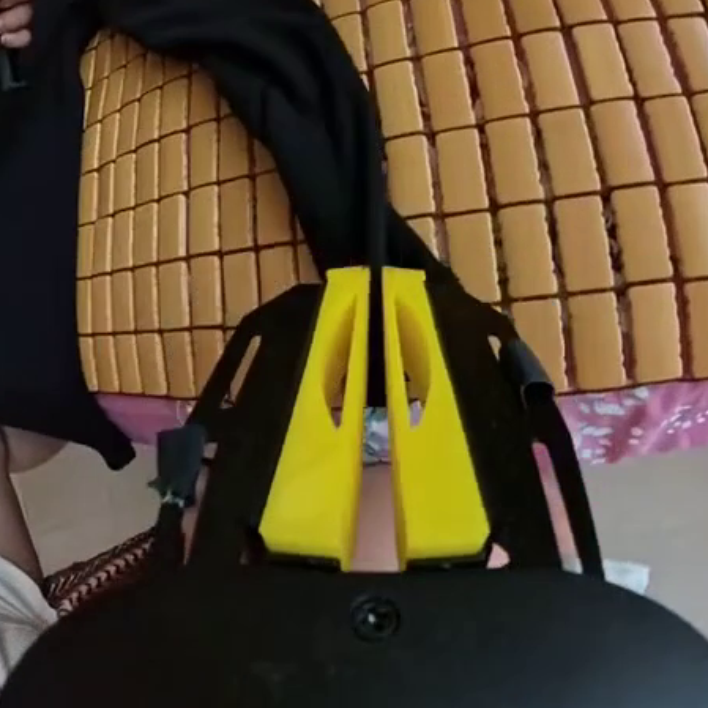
Would you say the spot at [139, 104] sits under 20cm away from the camera? Return a boolean. False
Would you say the spot at [158, 254] sits under 40cm away from the camera? Return a boolean. True
Would you say the spot at [412, 141] sits under 26cm away from the camera? Return a boolean. True
